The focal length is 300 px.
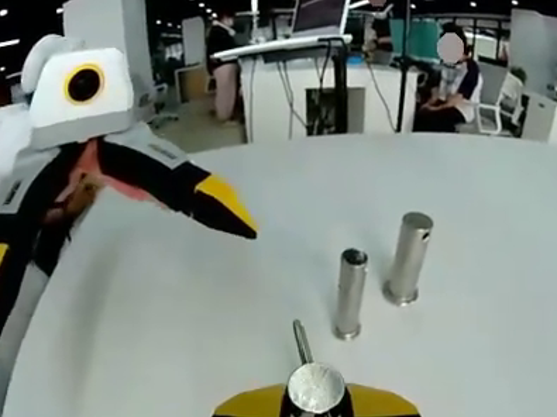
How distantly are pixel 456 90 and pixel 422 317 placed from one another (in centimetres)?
215.5

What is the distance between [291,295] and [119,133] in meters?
0.174

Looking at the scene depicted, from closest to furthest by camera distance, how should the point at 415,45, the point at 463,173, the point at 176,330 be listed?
the point at 176,330 < the point at 463,173 < the point at 415,45

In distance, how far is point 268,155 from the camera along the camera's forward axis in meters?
0.446

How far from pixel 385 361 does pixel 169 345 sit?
0.457ft

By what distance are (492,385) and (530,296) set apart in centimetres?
10.1

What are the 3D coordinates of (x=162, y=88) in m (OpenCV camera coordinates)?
(-1.804, -1.930, 4.191)

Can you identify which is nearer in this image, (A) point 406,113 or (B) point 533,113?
(A) point 406,113

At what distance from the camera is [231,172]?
40.5 centimetres

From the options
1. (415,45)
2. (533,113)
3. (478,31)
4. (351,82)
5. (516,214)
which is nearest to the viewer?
(516,214)

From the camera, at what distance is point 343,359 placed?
0.517 feet

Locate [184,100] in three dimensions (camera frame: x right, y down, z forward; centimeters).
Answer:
(-154.6, -180.1, 454.0)

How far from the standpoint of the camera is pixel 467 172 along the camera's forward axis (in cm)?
37.4

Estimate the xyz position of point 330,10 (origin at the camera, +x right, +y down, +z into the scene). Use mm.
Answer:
(99, -429, 533)

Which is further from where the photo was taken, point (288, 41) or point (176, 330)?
point (288, 41)

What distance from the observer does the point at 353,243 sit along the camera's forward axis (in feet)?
0.832

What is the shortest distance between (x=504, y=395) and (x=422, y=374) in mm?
58

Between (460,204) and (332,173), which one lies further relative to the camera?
(332,173)

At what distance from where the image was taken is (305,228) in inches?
10.92

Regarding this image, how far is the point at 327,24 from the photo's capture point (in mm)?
547

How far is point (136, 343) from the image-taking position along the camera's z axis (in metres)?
0.178

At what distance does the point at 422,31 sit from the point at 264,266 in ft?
5.619

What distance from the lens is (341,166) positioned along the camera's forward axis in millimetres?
395
